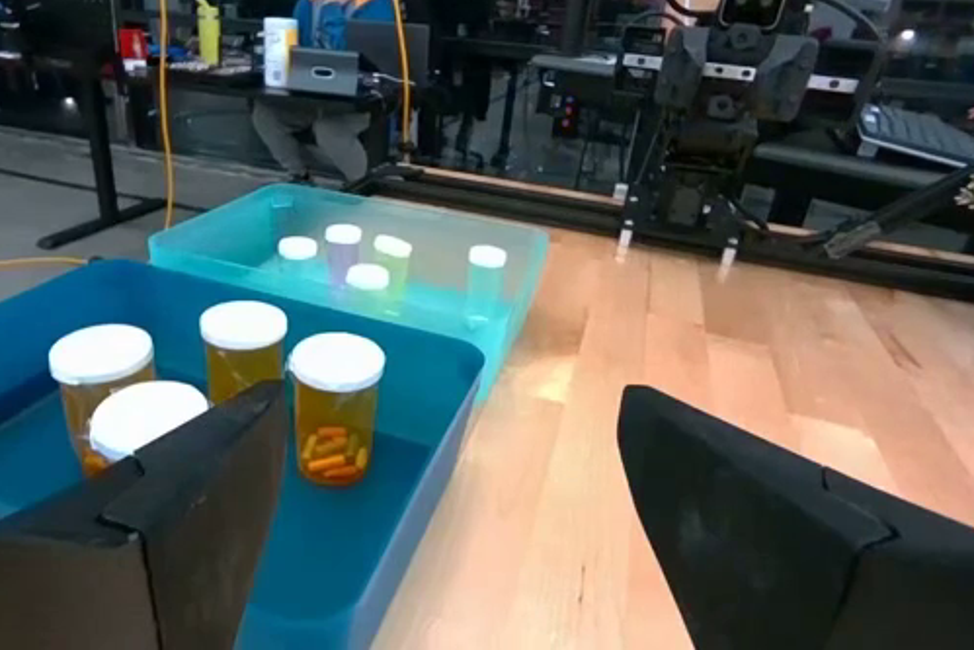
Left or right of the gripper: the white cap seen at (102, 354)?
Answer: It's left for the white cap seen at (102, 354).
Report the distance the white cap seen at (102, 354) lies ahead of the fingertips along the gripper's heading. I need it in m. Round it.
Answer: Estimated 0.17 metres.
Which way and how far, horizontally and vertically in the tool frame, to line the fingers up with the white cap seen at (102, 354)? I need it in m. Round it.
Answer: You'd move 0.15 metres to the left and 0.07 metres down.
